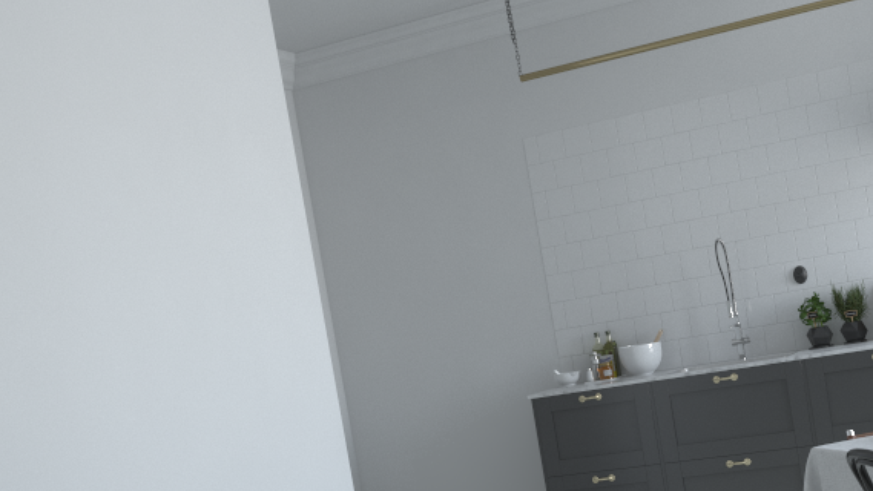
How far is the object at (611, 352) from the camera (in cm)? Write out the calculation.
Endpoints: (606, 330), (617, 377)
Real size ≈ 28.4 cm
Size in the image = √((617 - 606)² + (377 - 330)²) = 48 px
Focal length ≈ 1360 px
Depth = focal length × real size / size in the image = 1360 × 28.4 / 48 = 804.7 cm
